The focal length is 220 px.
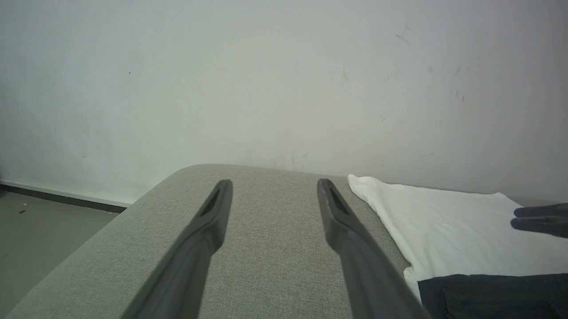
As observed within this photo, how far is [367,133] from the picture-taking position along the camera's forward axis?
0.61 meters

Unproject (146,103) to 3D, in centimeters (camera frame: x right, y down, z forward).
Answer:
(-43.0, -16.0, 70.1)

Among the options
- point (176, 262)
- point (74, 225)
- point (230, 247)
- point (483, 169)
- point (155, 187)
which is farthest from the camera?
point (74, 225)

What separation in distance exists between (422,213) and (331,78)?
0.37m

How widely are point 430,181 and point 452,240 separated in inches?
14.52

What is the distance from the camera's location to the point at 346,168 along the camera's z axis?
26.12 inches

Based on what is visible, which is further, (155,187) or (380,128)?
(380,128)

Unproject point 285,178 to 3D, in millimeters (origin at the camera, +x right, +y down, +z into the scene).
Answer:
(9, 56, 500)

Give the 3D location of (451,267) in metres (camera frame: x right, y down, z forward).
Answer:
(0.217, 0.145, 0.272)

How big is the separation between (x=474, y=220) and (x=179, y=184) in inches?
22.39

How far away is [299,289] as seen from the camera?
0.822 feet

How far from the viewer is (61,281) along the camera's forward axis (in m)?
0.27

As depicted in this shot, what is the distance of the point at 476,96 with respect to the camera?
1.723 feet

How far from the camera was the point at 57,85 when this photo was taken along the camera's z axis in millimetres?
736

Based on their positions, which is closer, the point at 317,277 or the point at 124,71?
the point at 317,277

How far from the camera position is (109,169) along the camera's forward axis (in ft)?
2.79

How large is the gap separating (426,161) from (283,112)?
425 millimetres

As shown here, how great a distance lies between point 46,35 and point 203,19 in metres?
0.56

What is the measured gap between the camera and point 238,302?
241 millimetres

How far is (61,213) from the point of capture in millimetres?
912

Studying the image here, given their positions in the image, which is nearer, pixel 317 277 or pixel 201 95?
pixel 317 277

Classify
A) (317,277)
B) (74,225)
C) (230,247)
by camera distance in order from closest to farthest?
(317,277)
(230,247)
(74,225)

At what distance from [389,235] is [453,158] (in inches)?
16.86
